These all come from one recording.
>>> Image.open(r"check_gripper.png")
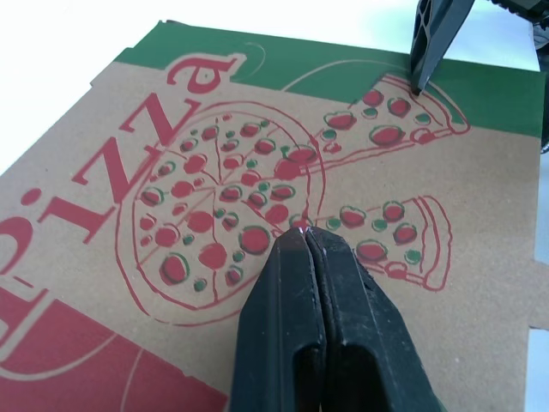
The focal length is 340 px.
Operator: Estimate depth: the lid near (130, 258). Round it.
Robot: The depth is 11 cm.
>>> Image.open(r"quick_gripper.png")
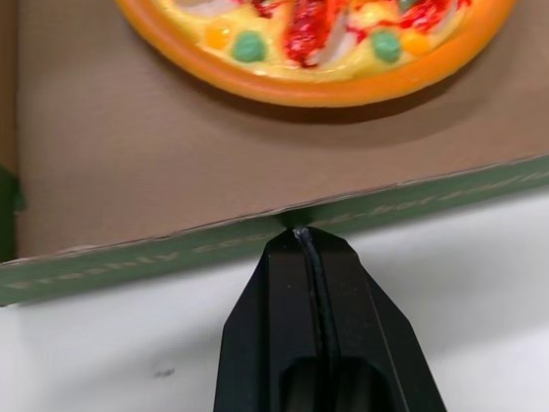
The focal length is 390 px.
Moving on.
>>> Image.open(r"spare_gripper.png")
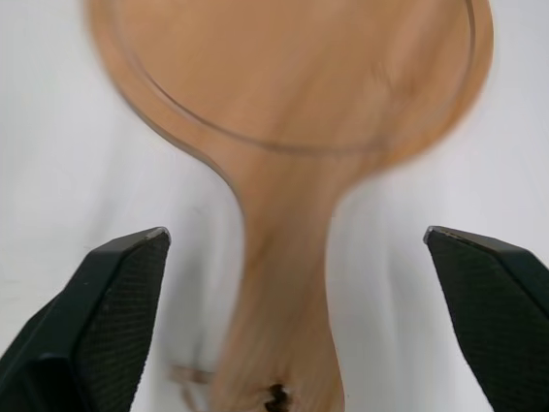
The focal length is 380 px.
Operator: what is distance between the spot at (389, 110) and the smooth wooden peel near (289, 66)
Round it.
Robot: It comes to 5 cm.
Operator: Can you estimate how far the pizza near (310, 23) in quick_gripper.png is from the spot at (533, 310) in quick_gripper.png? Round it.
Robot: Around 13 cm.
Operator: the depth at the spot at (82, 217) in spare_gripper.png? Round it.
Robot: Its depth is about 14 cm.
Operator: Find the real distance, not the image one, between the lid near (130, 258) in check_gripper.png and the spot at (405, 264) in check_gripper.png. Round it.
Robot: I get 9 cm.
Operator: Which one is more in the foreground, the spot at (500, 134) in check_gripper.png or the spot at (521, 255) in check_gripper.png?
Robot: The spot at (521, 255) in check_gripper.png is the nearer one.
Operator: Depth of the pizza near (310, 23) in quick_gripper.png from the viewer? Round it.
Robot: Around 14 cm.
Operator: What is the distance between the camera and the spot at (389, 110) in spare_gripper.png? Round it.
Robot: About 16 cm from the camera.
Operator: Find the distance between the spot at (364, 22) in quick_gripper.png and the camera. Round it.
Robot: The camera is 14 cm from the spot at (364, 22) in quick_gripper.png.
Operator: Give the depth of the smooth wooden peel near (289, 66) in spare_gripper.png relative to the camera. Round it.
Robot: 16 cm or so.
